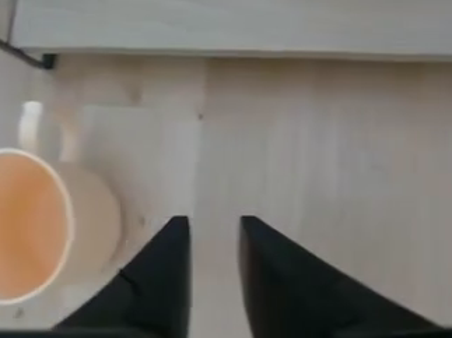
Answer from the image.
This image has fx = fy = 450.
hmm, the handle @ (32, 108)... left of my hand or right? left
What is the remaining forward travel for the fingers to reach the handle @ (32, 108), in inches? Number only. 6.7
